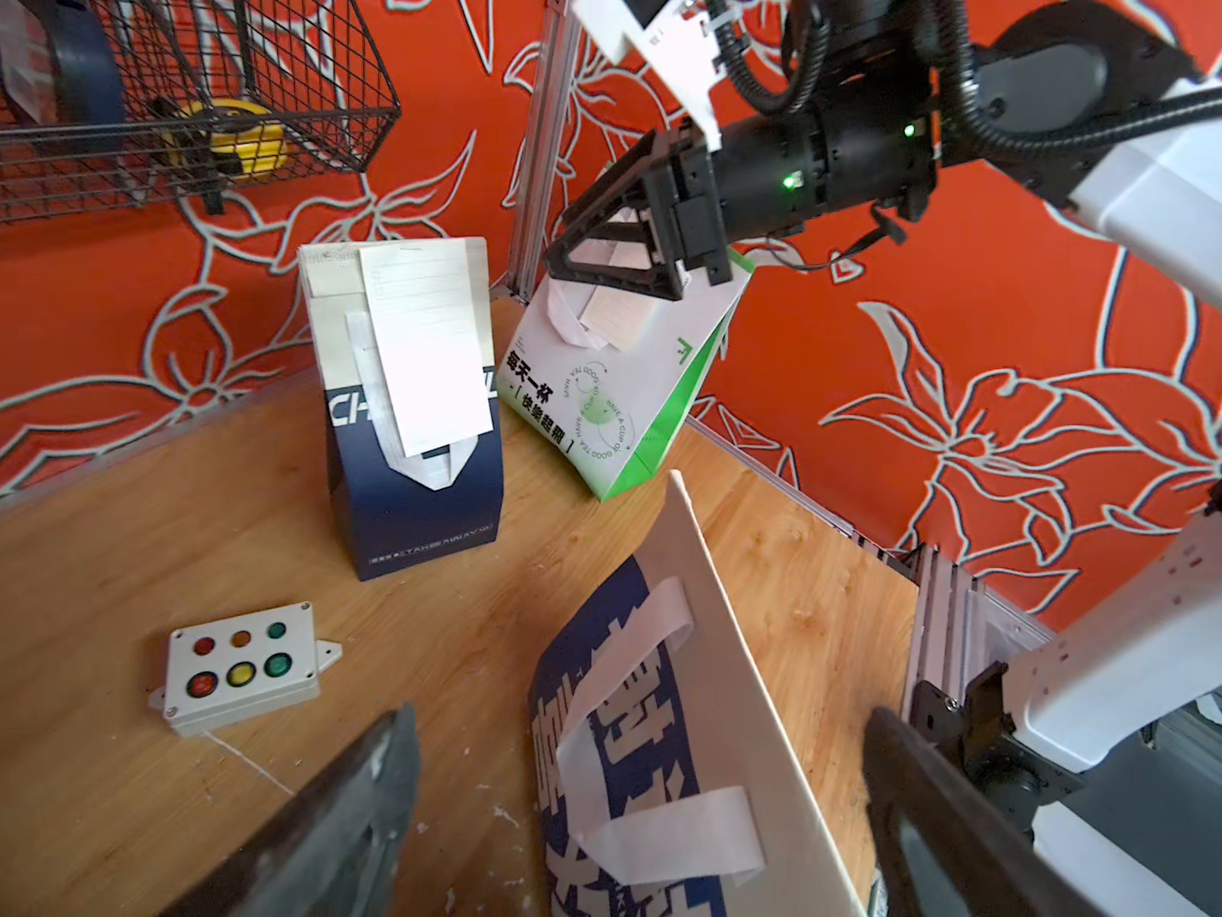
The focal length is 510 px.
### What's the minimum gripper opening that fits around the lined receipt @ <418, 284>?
Roughly 7 cm.

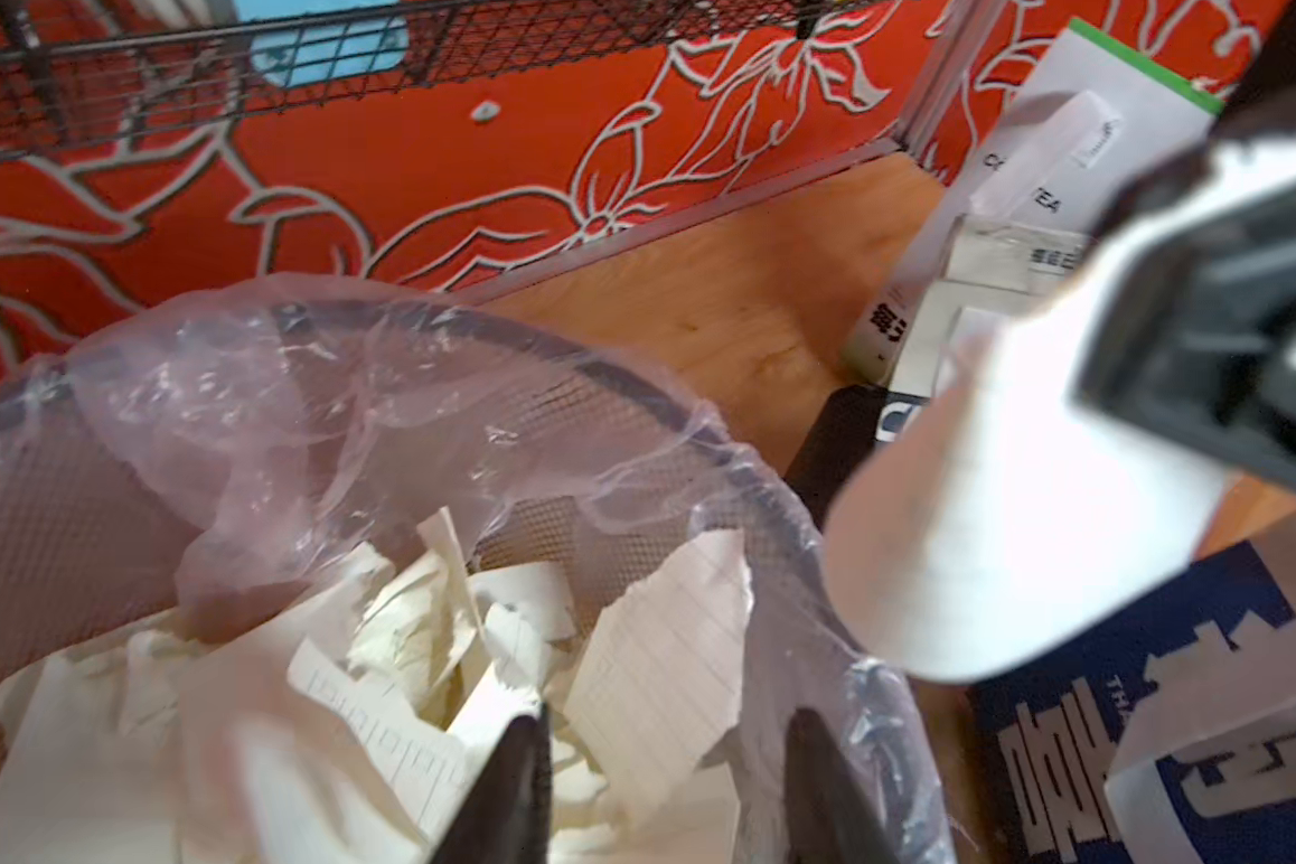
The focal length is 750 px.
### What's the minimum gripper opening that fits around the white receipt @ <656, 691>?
Roughly 5 cm.

